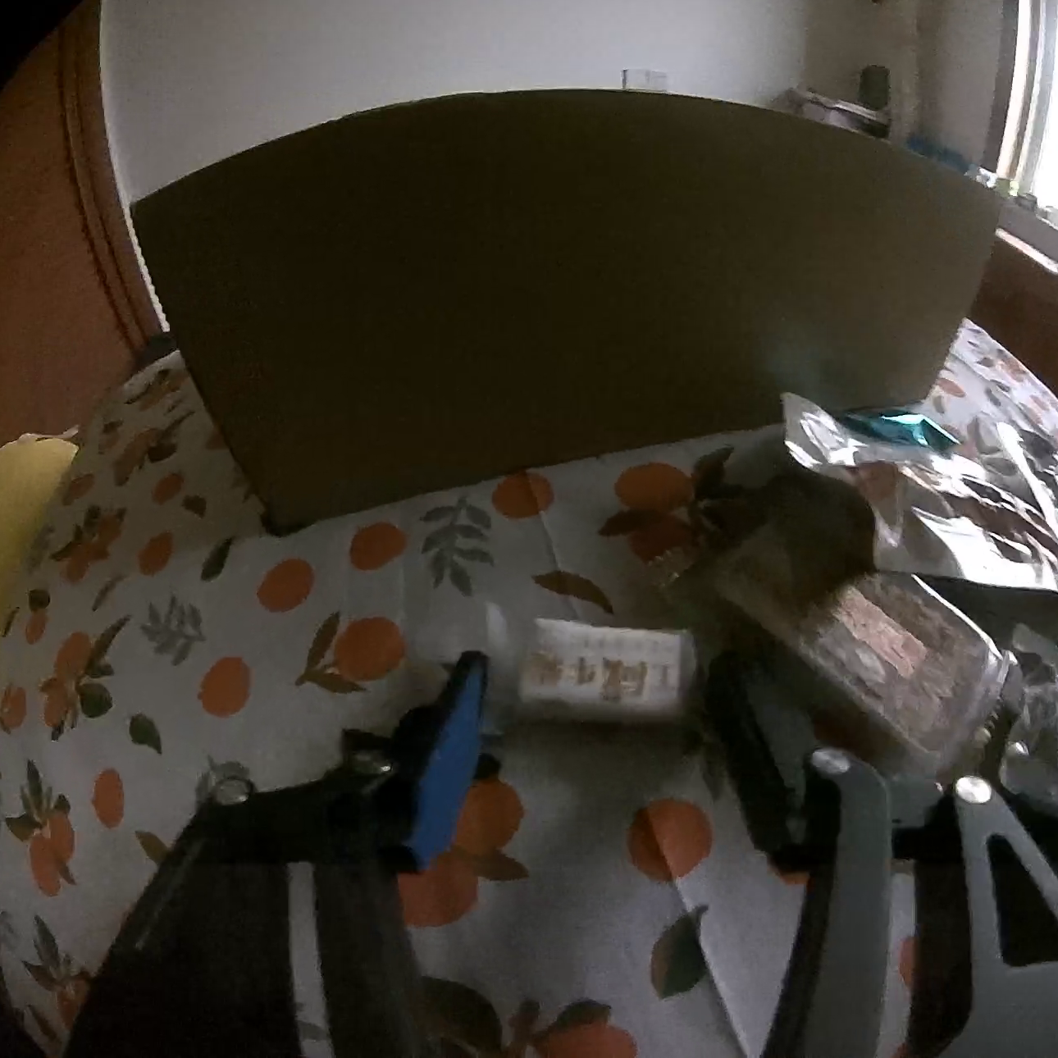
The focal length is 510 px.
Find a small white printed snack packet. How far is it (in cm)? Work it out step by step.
Location: (606, 671)
Edges: (518, 666), (694, 681)
Size in pixels = √((694 - 518)² + (681 - 666)²) = 177 px
Actual size ≈ 4.1 cm
Distance from the camera = focal length · actual size / size in pixels = 510 · 4.1 / 177 = 11.8 cm
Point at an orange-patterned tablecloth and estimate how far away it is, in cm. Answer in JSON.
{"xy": [298, 583], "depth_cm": 14.2}
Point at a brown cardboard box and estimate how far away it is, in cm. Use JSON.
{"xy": [561, 296], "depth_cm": 12.5}
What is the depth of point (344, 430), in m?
0.13
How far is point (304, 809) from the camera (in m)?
0.06
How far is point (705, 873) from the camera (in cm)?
9.7
